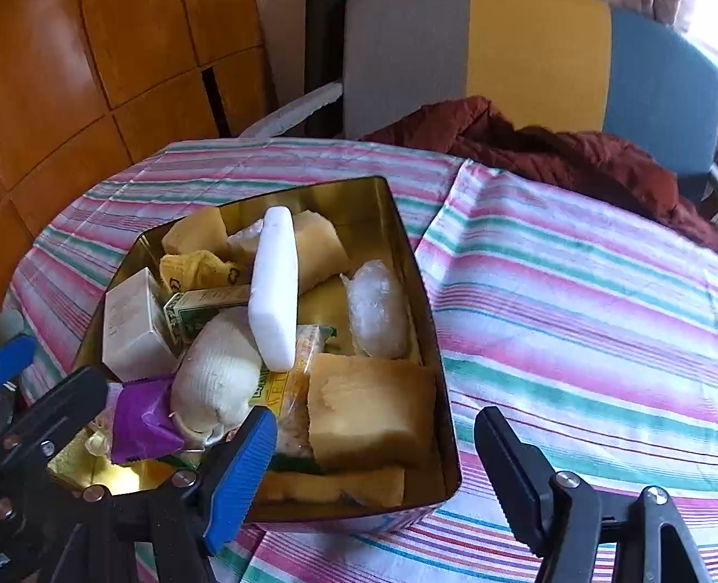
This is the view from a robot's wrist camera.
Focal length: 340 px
farther object (the yellow sponge blocks near (371, 410) | the point at (357, 89)): point at (357, 89)
farther object (the point at (613, 345) | the point at (216, 529)): point at (613, 345)
farther object (the point at (602, 100) | the striped tablecloth near (629, 331)): point at (602, 100)
farther object (the point at (286, 333) | the point at (544, 322)): point at (544, 322)
range to the point at (246, 495) (meters): 0.080
the striped tablecloth near (629, 331) to the point at (602, 100) straight line (meters): 0.743
